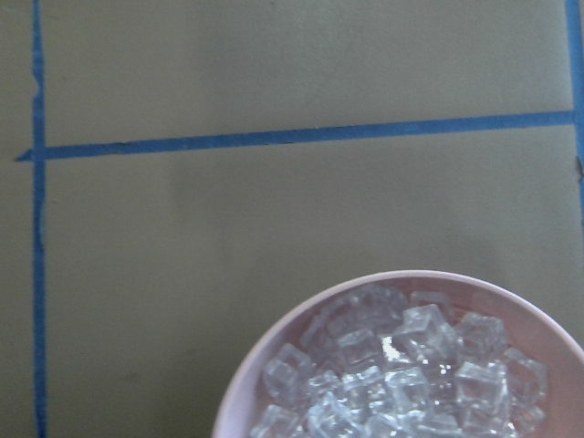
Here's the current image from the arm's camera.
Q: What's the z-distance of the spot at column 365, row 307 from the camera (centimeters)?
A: 24.1
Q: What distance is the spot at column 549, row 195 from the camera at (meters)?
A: 0.304
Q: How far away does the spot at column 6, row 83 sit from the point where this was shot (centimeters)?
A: 33.0
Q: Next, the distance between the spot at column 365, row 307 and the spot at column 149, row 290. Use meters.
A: 0.167
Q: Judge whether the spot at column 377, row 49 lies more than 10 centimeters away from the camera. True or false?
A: True
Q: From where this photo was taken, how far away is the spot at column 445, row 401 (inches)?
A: 9.5
